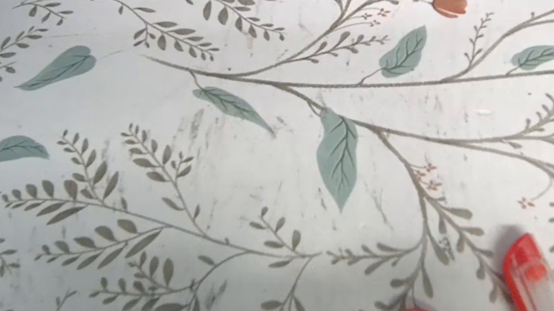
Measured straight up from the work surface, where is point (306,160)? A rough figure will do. It's 0 cm up.
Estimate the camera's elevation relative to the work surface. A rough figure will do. The camera is at 15 cm.
